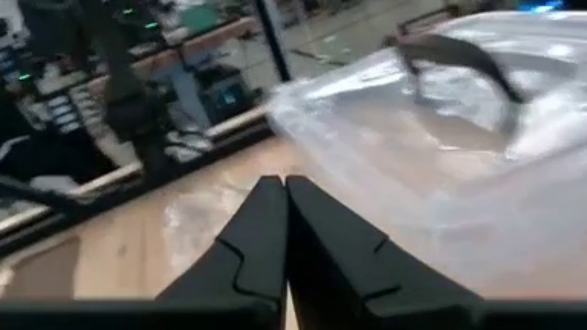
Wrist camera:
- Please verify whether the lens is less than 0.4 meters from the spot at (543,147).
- Yes.
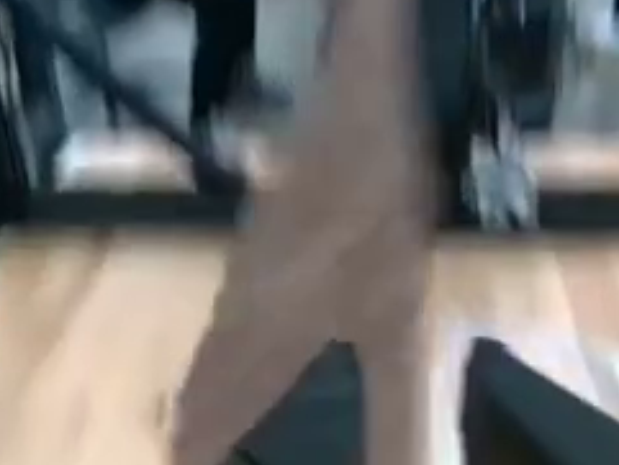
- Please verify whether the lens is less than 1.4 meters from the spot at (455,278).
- Yes.
